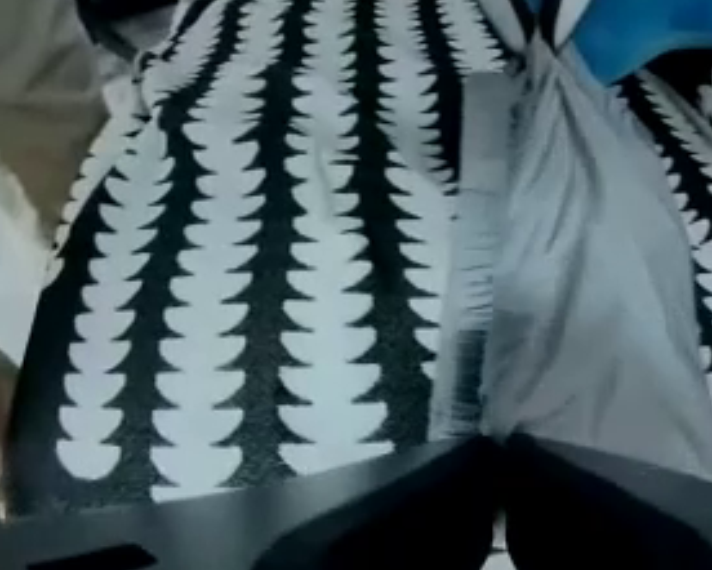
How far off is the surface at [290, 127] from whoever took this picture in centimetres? It's 25.8cm away.
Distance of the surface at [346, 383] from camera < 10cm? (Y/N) N.
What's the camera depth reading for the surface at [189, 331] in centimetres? Roughly 21.1cm.
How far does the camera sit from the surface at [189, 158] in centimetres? That's 25.5cm.
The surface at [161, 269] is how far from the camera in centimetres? 23.1cm from the camera.
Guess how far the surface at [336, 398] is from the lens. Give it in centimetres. 18.6cm.
